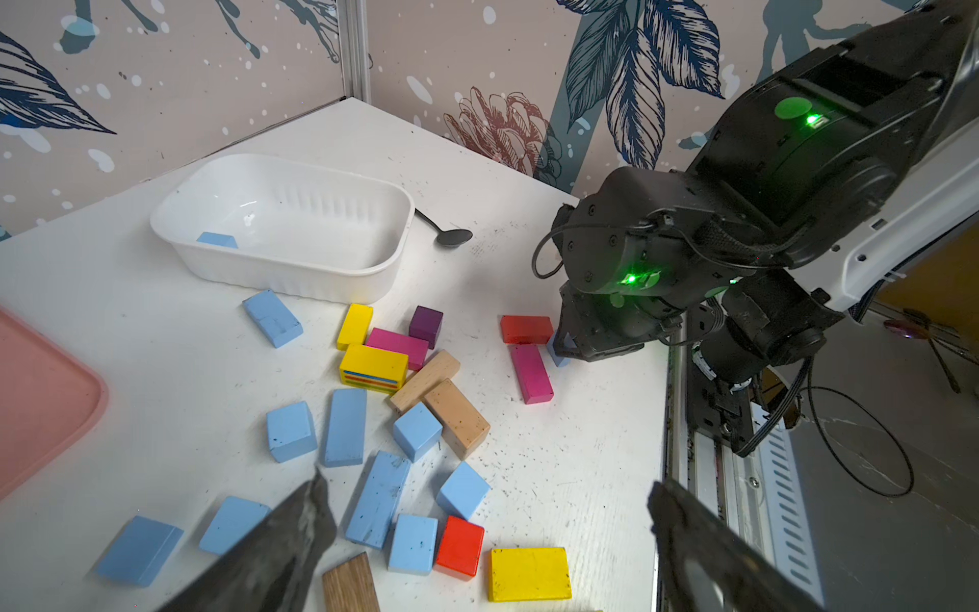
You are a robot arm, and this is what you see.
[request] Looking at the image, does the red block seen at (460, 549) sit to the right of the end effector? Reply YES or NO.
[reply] NO
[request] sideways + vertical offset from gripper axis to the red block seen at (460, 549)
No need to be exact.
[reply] left: 1 in, down: 7 in
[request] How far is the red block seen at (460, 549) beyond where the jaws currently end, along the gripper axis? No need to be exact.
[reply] 3 in
